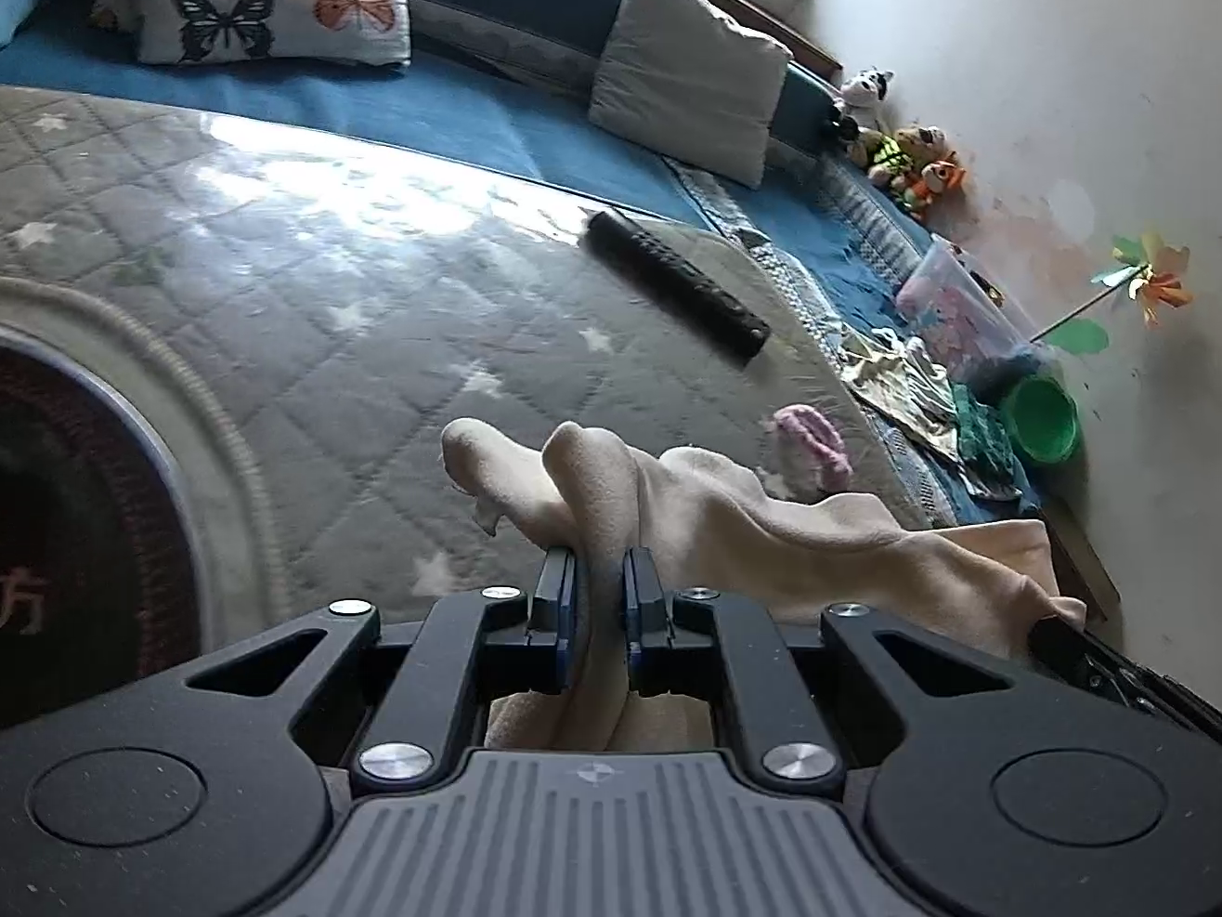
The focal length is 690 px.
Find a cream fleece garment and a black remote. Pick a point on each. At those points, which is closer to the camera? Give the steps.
Cream fleece garment: pixel (880, 562), depth ≈ 21.4 cm
Black remote: pixel (612, 235), depth ≈ 52.9 cm
Depths: 21.4 < 52.9
Closer: cream fleece garment
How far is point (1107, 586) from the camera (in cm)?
141.4
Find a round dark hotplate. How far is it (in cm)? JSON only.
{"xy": [24, 579], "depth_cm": 17.3}
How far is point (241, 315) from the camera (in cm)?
30.2
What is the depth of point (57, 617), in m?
0.17
